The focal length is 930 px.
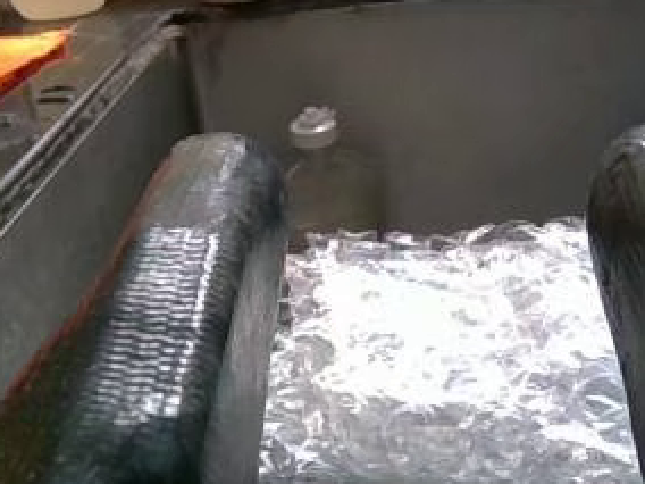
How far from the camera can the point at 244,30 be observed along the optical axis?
0.575 metres

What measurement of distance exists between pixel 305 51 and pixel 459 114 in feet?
0.365

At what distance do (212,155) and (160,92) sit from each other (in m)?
0.427

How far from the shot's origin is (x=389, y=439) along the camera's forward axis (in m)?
0.143

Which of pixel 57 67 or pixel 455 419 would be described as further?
pixel 57 67

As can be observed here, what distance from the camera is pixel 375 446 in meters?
0.143

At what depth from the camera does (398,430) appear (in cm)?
14.4

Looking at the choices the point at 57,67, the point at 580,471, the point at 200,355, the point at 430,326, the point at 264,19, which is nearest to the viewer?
the point at 200,355

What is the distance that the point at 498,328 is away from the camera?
0.520 ft

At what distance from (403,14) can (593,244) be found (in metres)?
0.487

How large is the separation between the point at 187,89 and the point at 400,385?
0.444m

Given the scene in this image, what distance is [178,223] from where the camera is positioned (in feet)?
0.254

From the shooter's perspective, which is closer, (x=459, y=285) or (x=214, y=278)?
(x=214, y=278)

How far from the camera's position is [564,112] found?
0.590m

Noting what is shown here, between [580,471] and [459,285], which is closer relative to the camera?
[580,471]

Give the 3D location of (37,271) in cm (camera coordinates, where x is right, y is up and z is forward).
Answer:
(-9.9, -0.9, 32.4)

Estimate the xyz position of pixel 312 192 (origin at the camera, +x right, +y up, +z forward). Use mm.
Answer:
(-6, 32, 564)

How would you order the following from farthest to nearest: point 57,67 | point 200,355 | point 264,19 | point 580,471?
point 264,19 → point 57,67 → point 580,471 → point 200,355

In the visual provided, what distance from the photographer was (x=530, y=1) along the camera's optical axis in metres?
0.561

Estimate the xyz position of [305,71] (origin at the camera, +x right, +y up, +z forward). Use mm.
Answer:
(-11, 112, 587)

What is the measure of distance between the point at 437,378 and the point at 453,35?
45.5 cm

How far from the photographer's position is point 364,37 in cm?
57.7
